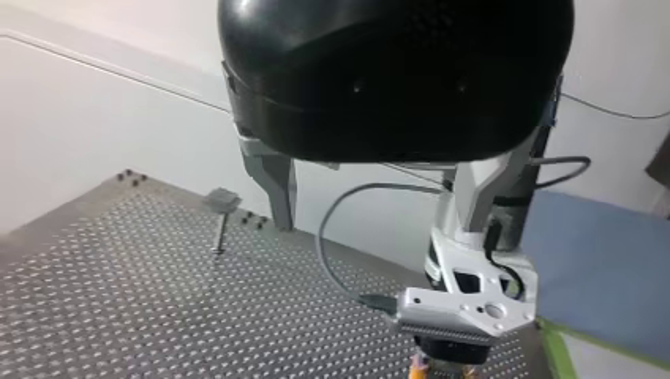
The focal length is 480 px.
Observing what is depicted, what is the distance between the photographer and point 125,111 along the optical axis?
1364 mm

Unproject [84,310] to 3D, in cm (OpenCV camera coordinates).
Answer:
(-31.1, 12.9, 58.5)

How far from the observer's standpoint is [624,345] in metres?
0.919

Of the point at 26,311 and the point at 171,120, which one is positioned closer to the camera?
the point at 26,311

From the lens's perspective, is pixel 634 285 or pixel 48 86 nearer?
pixel 634 285

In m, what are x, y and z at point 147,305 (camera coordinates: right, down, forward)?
(-0.249, 0.131, 0.624)

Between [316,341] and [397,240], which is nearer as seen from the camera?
[316,341]

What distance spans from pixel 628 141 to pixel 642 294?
506 millimetres

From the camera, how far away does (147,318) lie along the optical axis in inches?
23.84

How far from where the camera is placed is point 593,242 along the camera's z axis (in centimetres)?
113.6

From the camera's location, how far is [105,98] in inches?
53.59

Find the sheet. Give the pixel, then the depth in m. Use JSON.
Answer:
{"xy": [607, 261], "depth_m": 1.098}

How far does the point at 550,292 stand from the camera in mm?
991

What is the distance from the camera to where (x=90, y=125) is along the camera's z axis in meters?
1.402

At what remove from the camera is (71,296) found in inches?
23.62

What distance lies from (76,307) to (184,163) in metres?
0.848

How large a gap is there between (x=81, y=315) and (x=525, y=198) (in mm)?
516

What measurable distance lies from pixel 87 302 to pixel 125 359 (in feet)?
0.348
